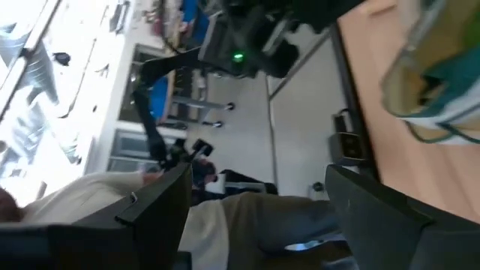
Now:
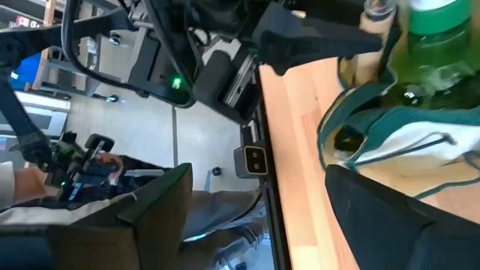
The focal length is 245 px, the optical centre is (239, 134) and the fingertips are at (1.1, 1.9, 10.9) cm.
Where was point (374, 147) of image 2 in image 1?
[460, 92]
